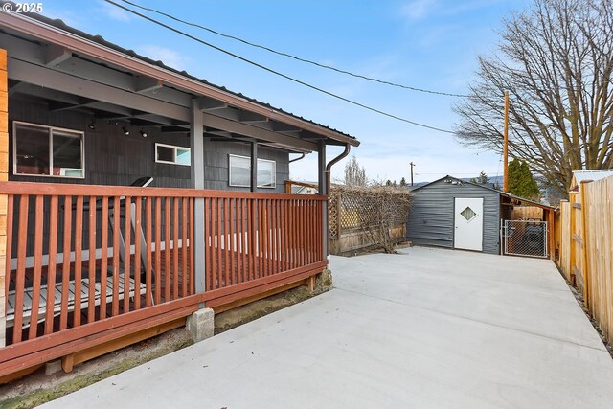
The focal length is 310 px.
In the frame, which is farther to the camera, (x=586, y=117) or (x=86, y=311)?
(x=586, y=117)

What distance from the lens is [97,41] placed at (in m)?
2.18

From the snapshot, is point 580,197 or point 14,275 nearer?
point 14,275

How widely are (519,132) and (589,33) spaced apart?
4.03 m

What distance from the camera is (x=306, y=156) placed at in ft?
28.6

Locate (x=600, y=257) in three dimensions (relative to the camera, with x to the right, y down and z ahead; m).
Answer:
(3.18, 0.57, 3.40)

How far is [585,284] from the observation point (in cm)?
439

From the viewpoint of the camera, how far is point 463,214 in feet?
33.2

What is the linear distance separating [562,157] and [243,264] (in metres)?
15.0

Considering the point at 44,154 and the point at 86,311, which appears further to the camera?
the point at 44,154

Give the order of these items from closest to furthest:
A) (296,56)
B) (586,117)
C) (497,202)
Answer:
(296,56) → (497,202) → (586,117)

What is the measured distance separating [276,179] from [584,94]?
42.6ft

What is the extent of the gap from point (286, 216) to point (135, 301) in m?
2.12

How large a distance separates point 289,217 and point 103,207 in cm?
234

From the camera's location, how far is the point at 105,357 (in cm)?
263

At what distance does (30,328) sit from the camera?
2.09 metres

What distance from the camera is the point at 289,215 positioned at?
14.3 feet

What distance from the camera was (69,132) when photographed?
4258 millimetres

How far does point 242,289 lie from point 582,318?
422 cm

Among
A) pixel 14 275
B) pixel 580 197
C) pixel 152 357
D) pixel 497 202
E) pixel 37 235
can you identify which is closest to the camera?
pixel 37 235

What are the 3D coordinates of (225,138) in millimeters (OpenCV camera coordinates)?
(-1550, -1266, 6016)

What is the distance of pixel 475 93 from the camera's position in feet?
47.2

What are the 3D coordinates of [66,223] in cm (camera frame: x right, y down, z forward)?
(-174, 14, 227)
